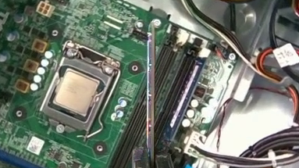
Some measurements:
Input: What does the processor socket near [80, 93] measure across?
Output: 4.9 cm.
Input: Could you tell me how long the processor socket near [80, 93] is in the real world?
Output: 7.1 cm.
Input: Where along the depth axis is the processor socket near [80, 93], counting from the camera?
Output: 26.1 cm.
